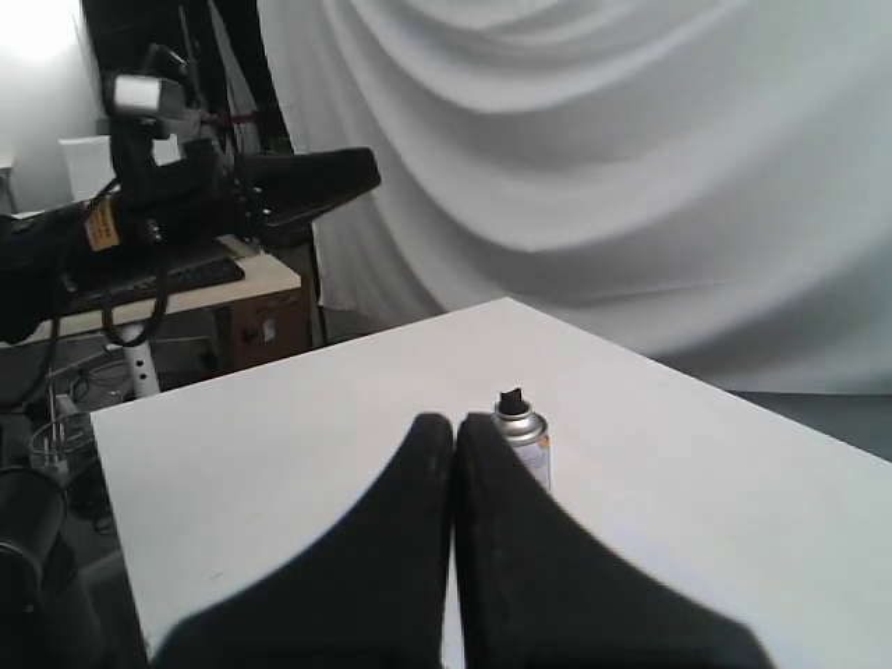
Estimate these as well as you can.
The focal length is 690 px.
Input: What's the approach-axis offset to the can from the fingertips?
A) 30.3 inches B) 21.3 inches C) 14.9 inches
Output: C
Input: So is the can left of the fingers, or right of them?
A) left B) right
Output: B
